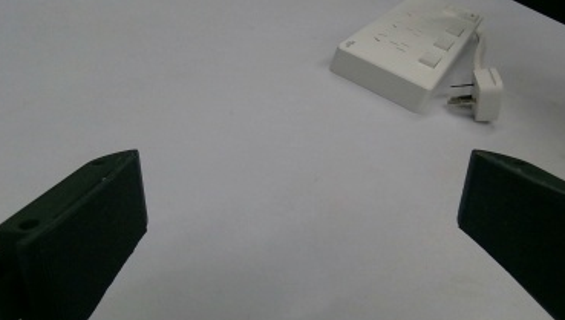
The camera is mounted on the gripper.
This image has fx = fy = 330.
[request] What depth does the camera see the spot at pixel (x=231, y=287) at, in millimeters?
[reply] The spot at pixel (x=231, y=287) sits about 156 mm away.
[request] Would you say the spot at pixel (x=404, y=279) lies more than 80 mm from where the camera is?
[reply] yes
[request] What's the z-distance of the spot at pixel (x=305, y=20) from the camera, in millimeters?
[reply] Depth: 367 mm.
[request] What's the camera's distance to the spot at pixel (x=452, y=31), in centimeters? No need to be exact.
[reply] It's 35 cm away.
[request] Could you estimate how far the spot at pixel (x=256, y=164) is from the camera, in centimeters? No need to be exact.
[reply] About 21 cm.
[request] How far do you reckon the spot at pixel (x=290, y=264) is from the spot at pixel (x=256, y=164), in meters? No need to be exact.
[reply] approx 0.07 m
